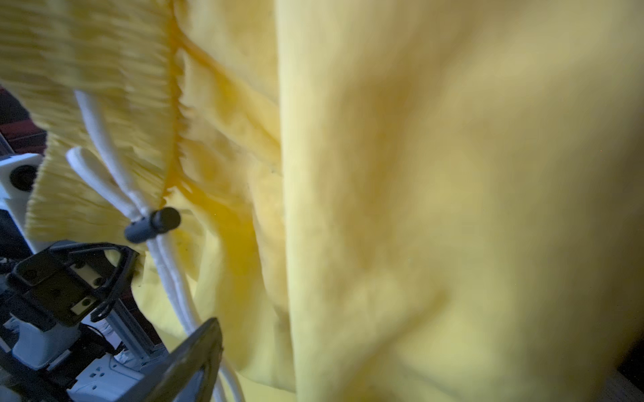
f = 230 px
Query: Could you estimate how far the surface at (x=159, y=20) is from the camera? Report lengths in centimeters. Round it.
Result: 7 centimeters
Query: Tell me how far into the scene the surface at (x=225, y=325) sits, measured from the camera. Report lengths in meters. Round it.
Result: 0.14 meters
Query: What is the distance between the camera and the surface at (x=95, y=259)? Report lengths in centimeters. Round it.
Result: 20 centimeters
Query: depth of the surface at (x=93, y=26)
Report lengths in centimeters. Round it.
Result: 7 centimeters
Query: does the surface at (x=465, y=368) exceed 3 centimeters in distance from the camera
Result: yes
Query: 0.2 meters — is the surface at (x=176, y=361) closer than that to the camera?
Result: yes
